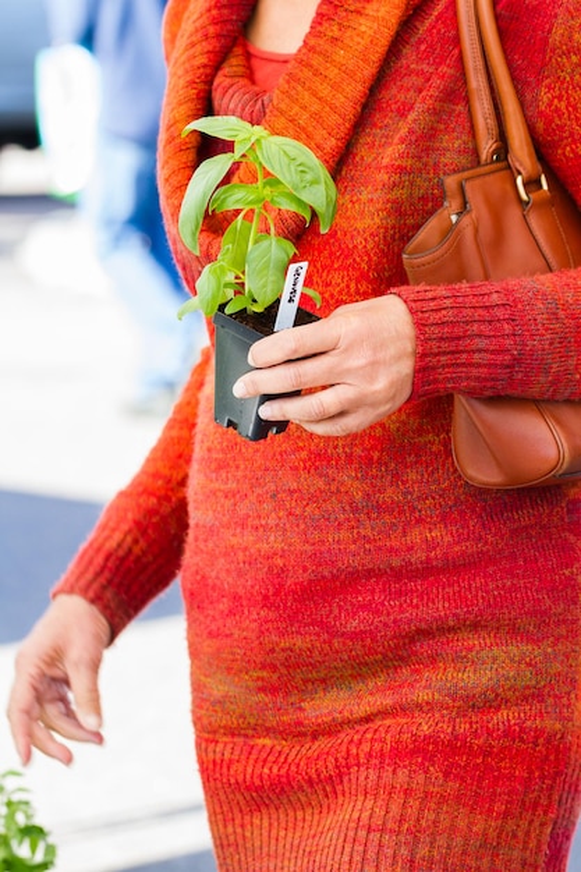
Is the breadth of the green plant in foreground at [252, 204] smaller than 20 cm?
yes
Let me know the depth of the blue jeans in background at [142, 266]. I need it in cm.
486 cm
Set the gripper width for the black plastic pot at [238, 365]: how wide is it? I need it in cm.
9 cm
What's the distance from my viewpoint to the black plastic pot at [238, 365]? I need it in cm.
166 cm
